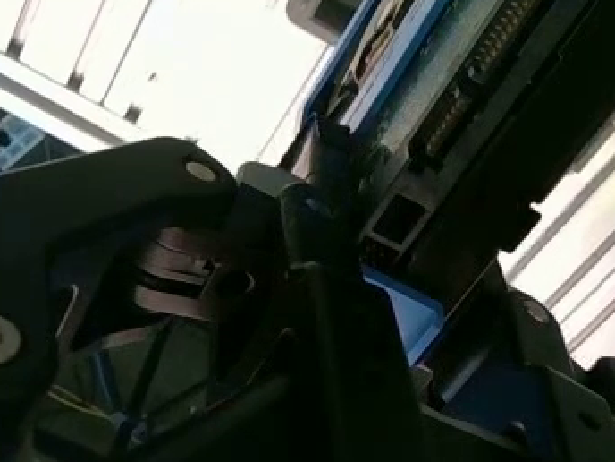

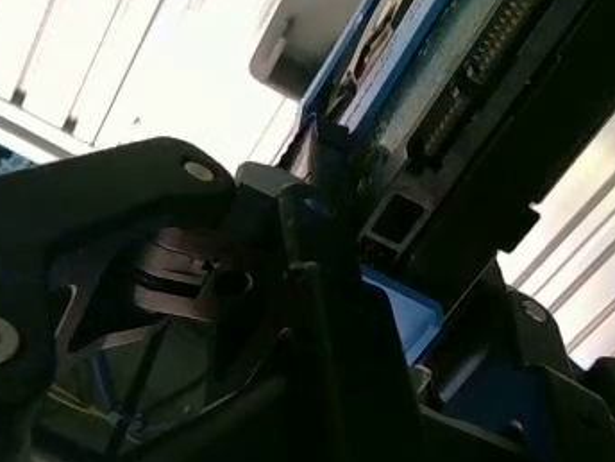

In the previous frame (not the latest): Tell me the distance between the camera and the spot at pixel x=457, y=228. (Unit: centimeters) Approximately 12.7 cm.
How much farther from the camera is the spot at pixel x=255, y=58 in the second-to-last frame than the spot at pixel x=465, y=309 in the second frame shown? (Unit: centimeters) 30.1 cm.
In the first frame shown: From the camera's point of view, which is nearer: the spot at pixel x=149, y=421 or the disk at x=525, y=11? The disk at x=525, y=11.
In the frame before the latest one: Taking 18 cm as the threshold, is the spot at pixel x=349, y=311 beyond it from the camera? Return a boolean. False
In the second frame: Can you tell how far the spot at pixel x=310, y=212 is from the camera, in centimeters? Approximately 11.7 cm.
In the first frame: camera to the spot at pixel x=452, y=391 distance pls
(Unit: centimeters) Approximately 12.7 cm.
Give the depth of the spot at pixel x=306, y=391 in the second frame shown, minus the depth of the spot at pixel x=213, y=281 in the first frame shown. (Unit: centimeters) -3.0 cm.
